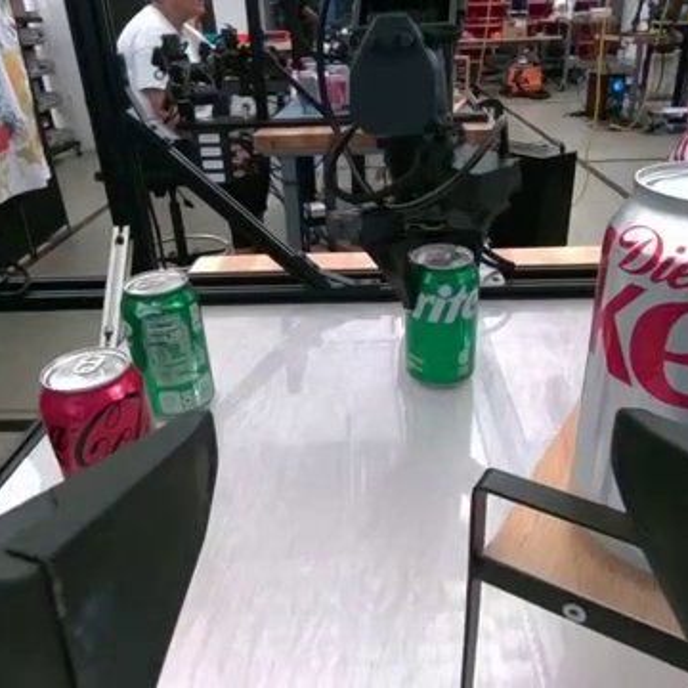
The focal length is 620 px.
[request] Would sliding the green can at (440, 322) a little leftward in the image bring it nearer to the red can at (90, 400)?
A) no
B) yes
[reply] B
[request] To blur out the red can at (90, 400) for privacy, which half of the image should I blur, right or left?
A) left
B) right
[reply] A
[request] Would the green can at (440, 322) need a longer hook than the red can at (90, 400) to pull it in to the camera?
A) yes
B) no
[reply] A
